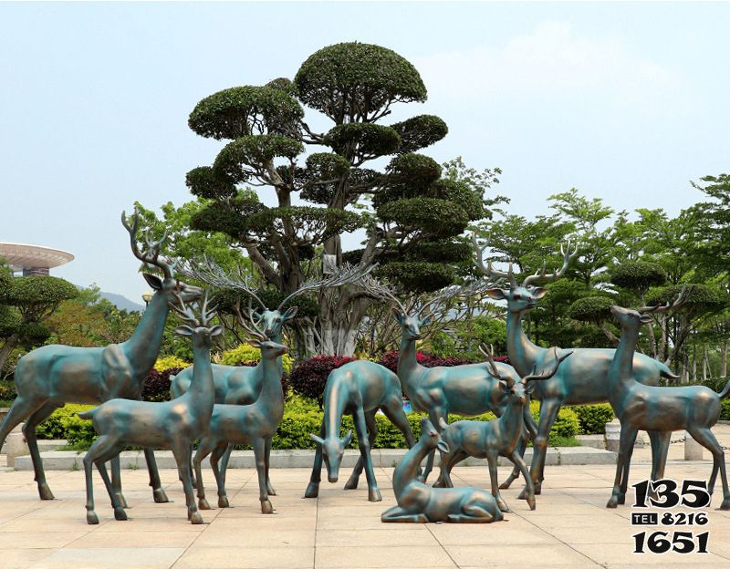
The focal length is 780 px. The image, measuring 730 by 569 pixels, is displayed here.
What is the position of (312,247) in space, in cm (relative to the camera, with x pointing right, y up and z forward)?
(-171, 120, 2541)

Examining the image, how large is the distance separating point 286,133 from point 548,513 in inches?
732

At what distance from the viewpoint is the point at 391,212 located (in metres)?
23.0

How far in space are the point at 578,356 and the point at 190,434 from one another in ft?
15.5

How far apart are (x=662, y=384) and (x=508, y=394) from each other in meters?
23.9

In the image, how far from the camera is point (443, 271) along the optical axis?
23.1 m

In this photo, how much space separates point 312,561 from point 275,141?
1743 cm

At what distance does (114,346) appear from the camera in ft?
29.3

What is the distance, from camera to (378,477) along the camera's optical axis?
37.5ft

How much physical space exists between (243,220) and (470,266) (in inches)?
437

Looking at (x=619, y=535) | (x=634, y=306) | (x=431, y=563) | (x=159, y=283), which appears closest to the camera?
(x=431, y=563)

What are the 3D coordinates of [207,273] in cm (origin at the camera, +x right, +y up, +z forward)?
(-495, 36, 2456)

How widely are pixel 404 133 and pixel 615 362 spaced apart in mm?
18068

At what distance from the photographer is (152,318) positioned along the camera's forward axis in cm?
891

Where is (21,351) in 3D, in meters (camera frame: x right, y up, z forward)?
(-15.98, -3.12, 36.34)

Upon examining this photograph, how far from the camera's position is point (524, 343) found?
387 inches

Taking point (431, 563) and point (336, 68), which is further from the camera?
point (336, 68)

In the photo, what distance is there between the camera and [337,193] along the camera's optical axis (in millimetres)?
25266

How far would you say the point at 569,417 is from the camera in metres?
14.9

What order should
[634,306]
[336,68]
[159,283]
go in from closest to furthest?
[159,283], [336,68], [634,306]

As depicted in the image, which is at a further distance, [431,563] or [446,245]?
[446,245]

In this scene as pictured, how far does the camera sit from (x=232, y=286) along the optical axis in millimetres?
23422

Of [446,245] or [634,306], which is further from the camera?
[634,306]
